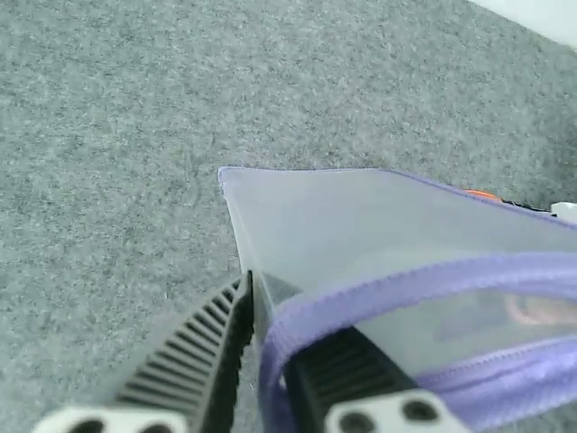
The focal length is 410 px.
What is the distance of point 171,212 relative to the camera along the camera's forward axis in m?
0.276

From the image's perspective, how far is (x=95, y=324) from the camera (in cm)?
24.5

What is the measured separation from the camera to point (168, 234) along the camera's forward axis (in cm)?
27.1

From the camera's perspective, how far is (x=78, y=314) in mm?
245

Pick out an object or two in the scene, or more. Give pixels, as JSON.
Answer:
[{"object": "purple pouch", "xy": [379, 234]}]

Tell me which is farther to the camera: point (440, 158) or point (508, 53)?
point (508, 53)

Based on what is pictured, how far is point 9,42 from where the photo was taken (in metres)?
0.287

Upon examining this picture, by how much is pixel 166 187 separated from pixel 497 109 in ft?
0.976

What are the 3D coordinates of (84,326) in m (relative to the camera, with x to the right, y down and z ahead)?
(-0.121, 0.065, 0.244)

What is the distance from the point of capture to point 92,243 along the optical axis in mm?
259

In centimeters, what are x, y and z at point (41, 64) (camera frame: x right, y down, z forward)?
(-17.3, -10.8, 28.7)

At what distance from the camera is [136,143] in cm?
28.5

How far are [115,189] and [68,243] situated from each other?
4.4 cm

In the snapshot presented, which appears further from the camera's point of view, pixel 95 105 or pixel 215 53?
pixel 215 53

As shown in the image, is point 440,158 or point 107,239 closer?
point 107,239

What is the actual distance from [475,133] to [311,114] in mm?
148

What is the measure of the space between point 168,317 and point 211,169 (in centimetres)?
10.6

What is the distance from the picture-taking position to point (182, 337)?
0.099 m
